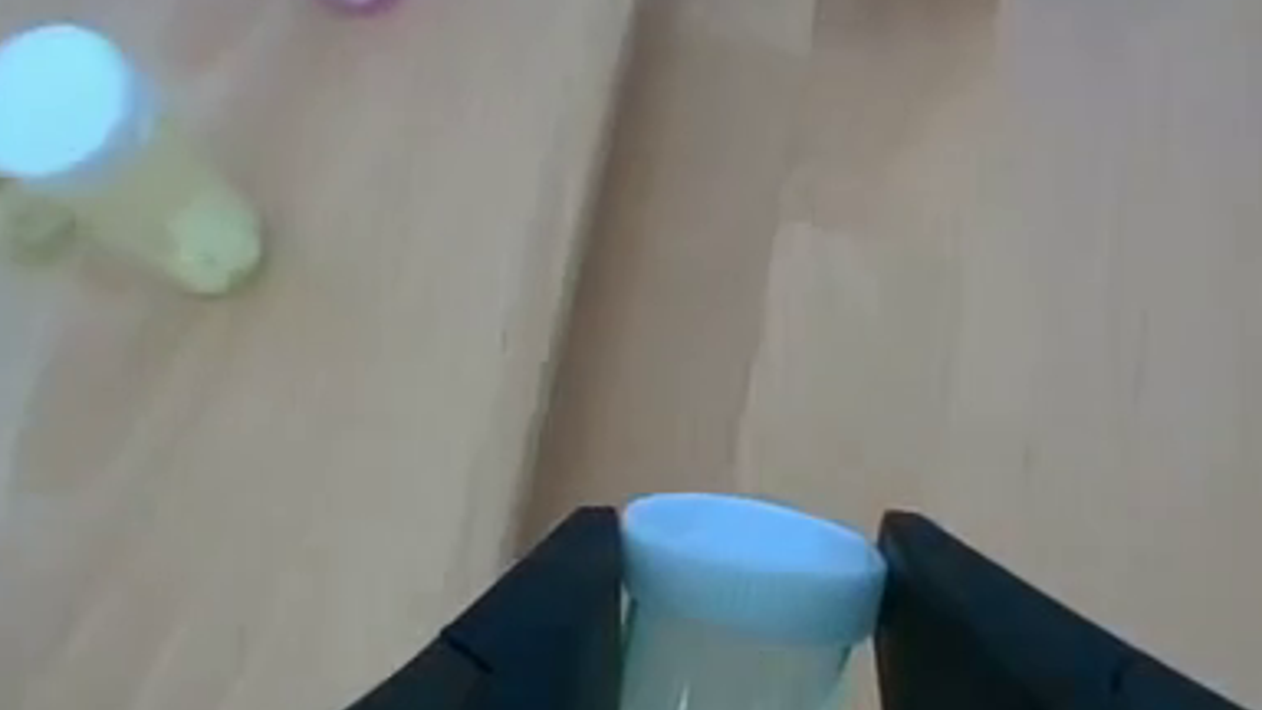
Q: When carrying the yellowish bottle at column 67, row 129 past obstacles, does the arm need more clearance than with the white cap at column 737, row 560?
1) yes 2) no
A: 1
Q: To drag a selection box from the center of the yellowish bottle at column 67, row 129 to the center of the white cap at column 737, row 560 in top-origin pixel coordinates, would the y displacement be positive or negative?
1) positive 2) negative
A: 1
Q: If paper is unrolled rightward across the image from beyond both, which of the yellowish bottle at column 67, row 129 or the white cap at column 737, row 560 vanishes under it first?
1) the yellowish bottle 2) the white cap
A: 1
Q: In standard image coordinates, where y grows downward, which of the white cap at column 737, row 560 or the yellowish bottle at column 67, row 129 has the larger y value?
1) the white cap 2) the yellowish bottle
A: 1
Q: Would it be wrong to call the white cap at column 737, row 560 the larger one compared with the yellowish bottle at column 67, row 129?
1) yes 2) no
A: 1
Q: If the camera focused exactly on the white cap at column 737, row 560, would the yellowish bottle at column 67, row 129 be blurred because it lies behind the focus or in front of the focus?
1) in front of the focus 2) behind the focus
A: 2
